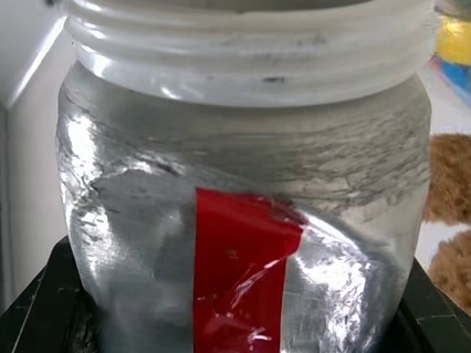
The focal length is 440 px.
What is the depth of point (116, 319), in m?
0.064
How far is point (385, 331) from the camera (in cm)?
6.5
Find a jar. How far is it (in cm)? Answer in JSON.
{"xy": [243, 260], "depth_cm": 5.5}
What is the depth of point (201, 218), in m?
0.054
